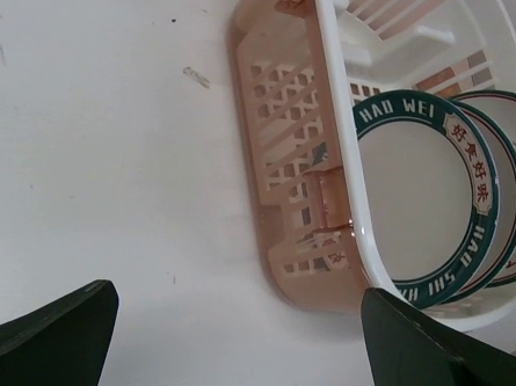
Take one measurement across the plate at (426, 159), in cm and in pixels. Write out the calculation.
Real size: about 17.4 cm
Opposite edges: (415, 92), (451, 296)
Apparent size = sqrt((451 - 415)^2 + (296 - 92)^2) = 207 px
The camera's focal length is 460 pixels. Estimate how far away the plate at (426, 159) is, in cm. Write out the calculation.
Distance from the camera = focal length * real size / apparent size = 460 * 17.4 / 207 = 38.7 cm
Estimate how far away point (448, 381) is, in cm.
8.3
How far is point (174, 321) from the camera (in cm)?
40.0
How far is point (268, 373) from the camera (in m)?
0.45
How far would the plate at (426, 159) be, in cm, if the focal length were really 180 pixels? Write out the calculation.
Distance from the camera = focal length * real size / apparent size = 180 * 17.4 / 207 = 15.1 cm
